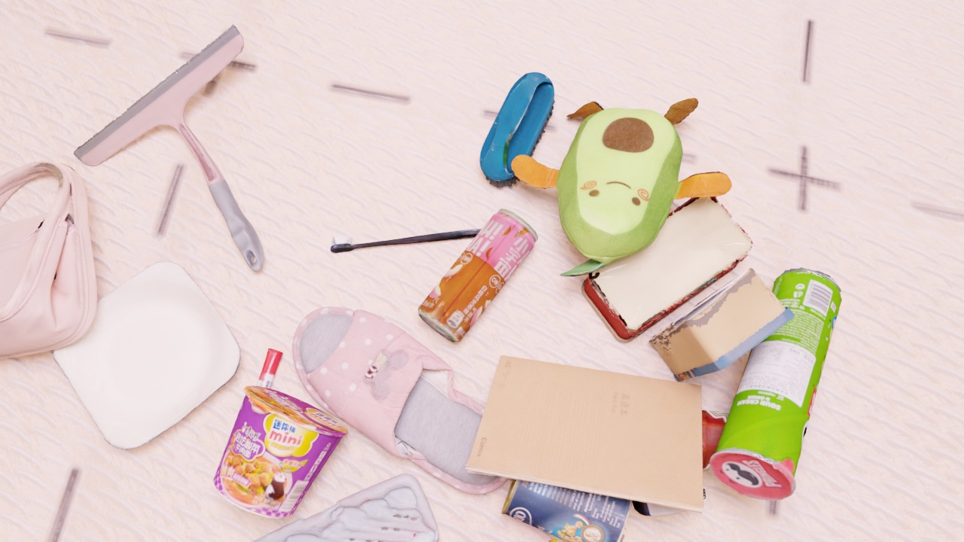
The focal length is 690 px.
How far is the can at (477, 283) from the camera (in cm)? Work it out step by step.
Edge pixels: (522, 220), (434, 330)
True span across the view ≈ 15.2 cm
Span in pixels = √((522 - 434)² + (330 - 220)²) = 141 px
Distance from the camera = focal length × true span / span in pixels = 690 × 15.2 / 141 = 74.4 cm
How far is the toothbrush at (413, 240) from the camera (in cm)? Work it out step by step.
Edge pixels: (330, 249), (477, 233)
True span across the view ≈ 16.7 cm
Span in pixels = √((477 - 330)² + (249 - 233)²) = 148 px
Distance from the camera = focal length × true span / span in pixels = 690 × 16.7 / 148 = 77.9 cm
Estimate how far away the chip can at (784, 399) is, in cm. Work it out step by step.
Edge pixels: (803, 269), (747, 496)
True span across the view ≈ 22.7 cm
Span in pixels = √((803 - 747)² + (496 - 269)²) = 234 px
Distance from the camera = focal length × true span / span in pixels = 690 × 22.7 / 234 = 66.9 cm
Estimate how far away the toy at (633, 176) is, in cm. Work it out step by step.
Edge pixels: (521, 181), (695, 98)
True span across the view ≈ 20.3 cm
Span in pixels = √((695 - 521)² + (181 - 98)²) = 193 px
Distance from the camera = focal length × true span / span in pixels = 690 × 20.3 / 193 = 72.6 cm
